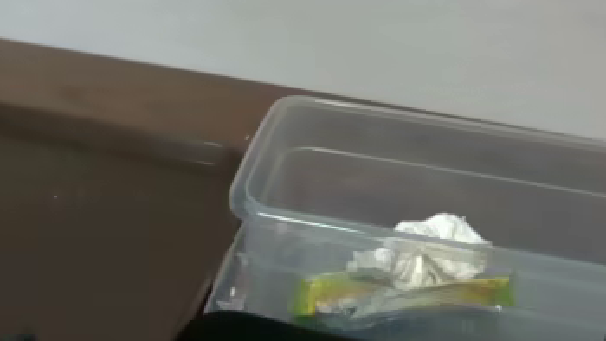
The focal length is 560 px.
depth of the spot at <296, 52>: 58 cm
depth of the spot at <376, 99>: 59 cm
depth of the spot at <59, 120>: 47 cm
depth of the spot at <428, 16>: 54 cm
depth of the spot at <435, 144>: 34 cm
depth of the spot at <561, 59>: 53 cm
